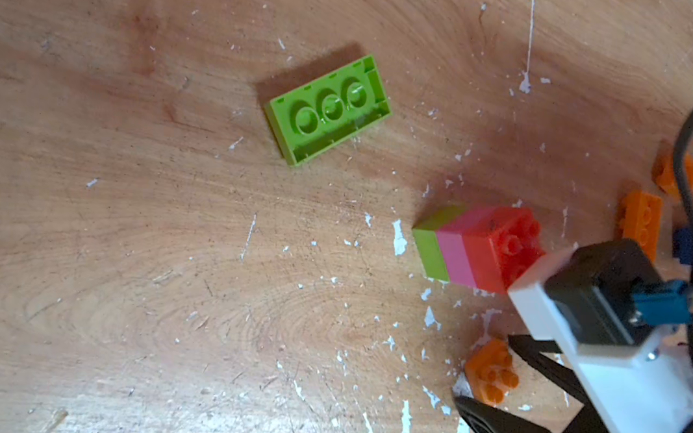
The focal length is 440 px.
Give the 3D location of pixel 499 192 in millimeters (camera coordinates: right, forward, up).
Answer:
(99, 308, 14)

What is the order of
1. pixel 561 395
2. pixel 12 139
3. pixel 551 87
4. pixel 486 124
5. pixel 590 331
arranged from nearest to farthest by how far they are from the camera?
1. pixel 12 139
2. pixel 590 331
3. pixel 486 124
4. pixel 551 87
5. pixel 561 395

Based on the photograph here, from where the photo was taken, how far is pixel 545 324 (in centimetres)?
21.7

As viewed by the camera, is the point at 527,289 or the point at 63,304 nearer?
the point at 63,304

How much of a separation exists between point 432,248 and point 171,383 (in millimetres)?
157

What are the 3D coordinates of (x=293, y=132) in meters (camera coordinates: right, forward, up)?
(-0.027, 0.217, 0.039)

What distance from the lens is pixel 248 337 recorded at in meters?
0.22

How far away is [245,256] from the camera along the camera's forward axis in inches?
8.42

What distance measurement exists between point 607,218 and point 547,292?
203mm

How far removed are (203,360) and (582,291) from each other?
6.70 inches

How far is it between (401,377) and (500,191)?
133mm

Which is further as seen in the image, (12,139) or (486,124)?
(486,124)

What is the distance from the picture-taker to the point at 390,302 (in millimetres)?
263

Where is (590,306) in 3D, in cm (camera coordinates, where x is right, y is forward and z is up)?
(10.0, 19.4, -3.5)

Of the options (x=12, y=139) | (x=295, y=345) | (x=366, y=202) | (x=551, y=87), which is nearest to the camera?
(x=12, y=139)

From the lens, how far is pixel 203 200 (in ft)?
0.66

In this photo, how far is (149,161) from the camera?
0.19 metres

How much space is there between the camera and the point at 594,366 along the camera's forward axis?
0.20 meters

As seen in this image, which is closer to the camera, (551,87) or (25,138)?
(25,138)

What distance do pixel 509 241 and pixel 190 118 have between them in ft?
0.54

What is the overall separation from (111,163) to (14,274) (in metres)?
0.06

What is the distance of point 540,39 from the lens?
323 mm

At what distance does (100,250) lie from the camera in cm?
17.8
